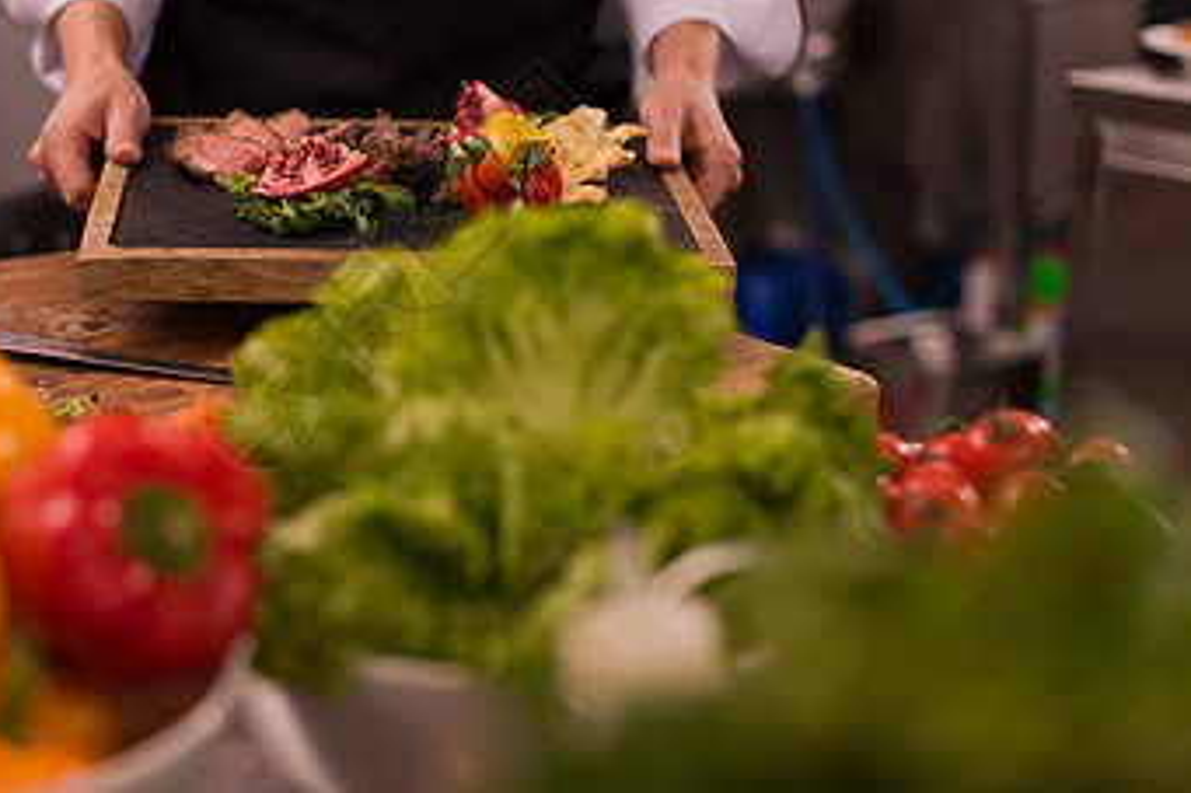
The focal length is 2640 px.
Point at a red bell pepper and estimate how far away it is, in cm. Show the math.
Location: (134, 546)
Opposite edges: (40, 455), (235, 637)
Size in pixels = sqrt((235 - 40)^2 + (637 - 455)^2) = 267 px
Physical size ≈ 8.5 cm
Depth = focal length * physical size / size in pixels = 2640 * 8.5 / 267 = 84.0 cm
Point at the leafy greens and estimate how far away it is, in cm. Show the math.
Location: (518, 441)
Opposite edges: (281, 497), (826, 365)
Size in pixels = sqrt((826 - 281)^2 + (497 - 365)^2) = 561 px
Physical size ≈ 20.0 cm
Depth = focal length * physical size / size in pixels = 2640 * 20.0 / 561 = 94.1 cm
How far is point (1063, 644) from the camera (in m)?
0.75
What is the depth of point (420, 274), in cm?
101.5
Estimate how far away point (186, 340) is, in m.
1.56
